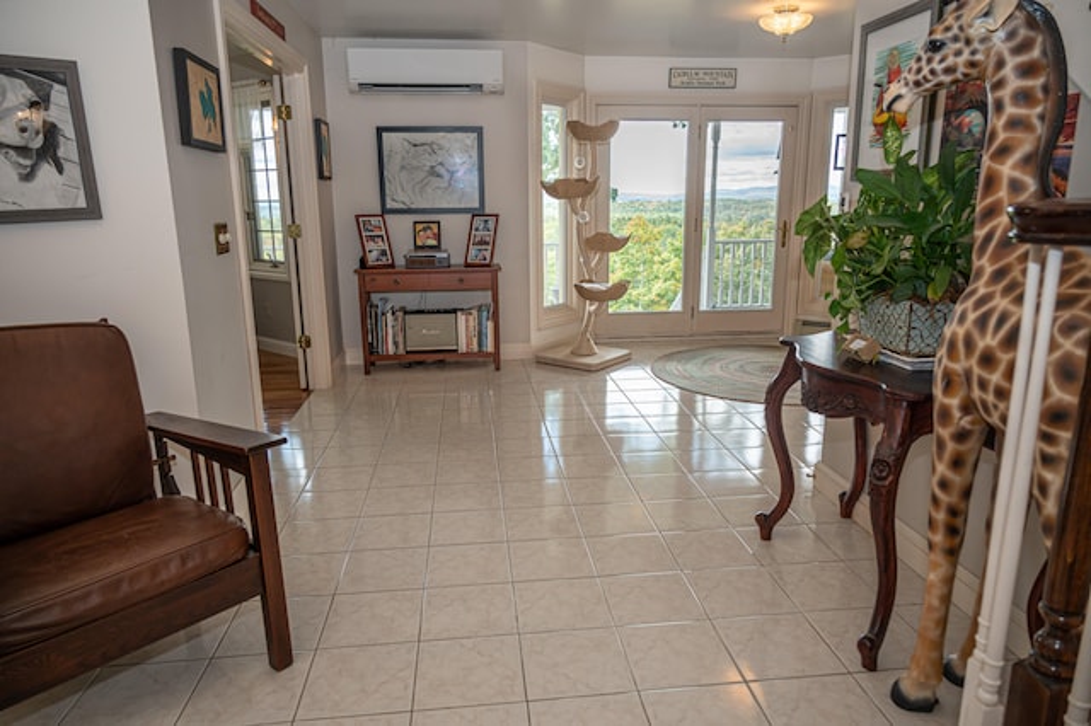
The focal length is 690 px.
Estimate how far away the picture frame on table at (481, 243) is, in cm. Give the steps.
Opposite edges: (484, 213), (478, 266)
Physical span ≈ 39.4 cm
Span in the image = sqrt((484 - 478)^2 + (266 - 213)^2) = 53 px
Depth = focal length * physical span / span in the image = 690 * 39.4 / 53 = 512.9 cm
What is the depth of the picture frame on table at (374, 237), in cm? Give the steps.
Opposite edges: (370, 214), (379, 268)
Physical span ≈ 39.6 cm
Span in the image = sqrt((379 - 370)^2 + (268 - 214)^2) = 55 px
Depth = focal length * physical span / span in the image = 690 * 39.6 / 55 = 496.8 cm
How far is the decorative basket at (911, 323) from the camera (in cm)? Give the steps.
Opposite edges: (857, 315), (947, 322)
Physical span ≈ 24.2 cm
Span in the image = sqrt((947 - 857)^2 + (322 - 315)^2) = 90 px
Depth = focal length * physical span / span in the image = 690 * 24.2 / 90 = 185.5 cm
